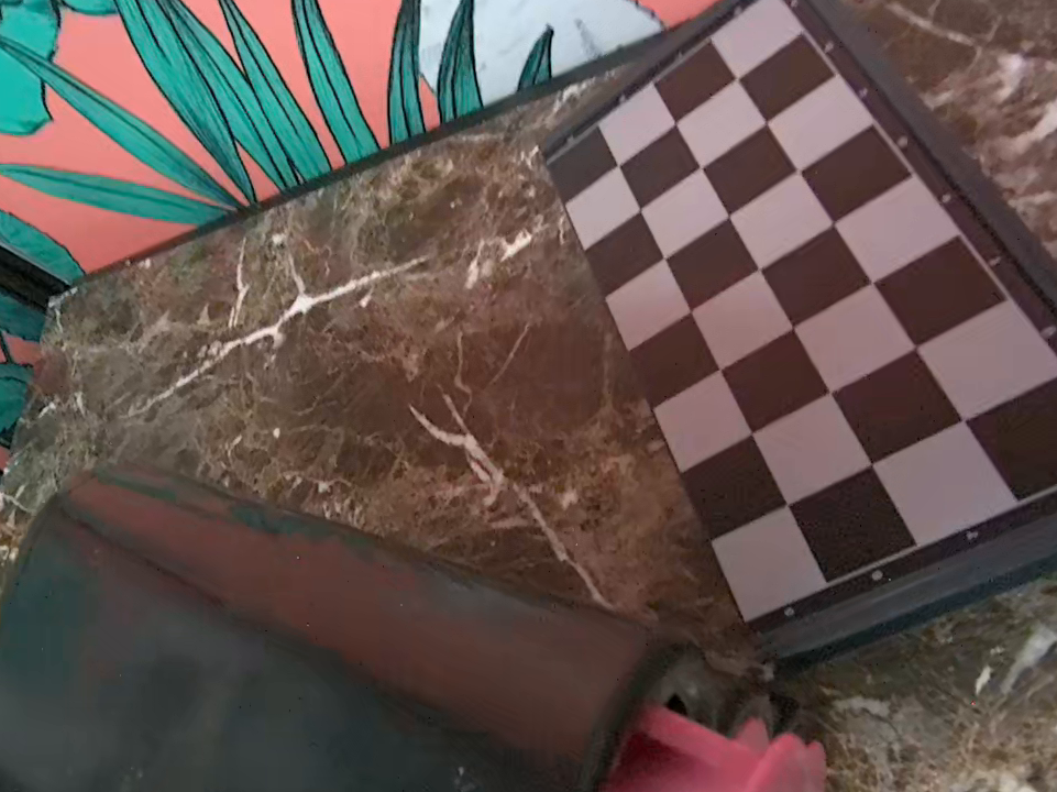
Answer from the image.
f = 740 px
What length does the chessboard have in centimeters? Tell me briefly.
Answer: The maximum extent of the chessboard is roughly 24.2 centimeters.
